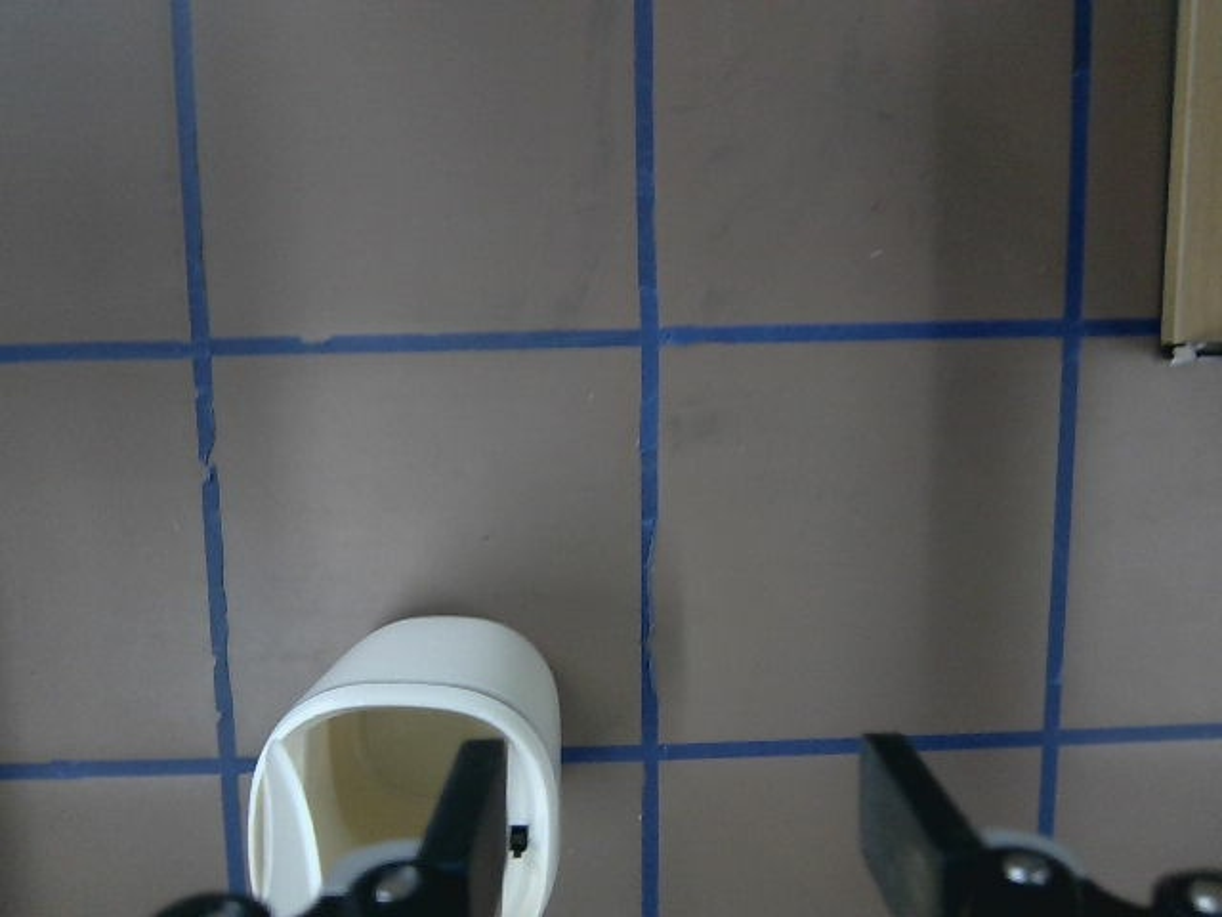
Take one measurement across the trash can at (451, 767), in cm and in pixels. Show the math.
True size ≈ 12.8 cm
Opposite edges: (256, 767), (558, 767)
Size in the image = 558 - 256 = 302 px
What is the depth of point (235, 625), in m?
0.500
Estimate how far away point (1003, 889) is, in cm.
10.4
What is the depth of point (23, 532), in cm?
48.9
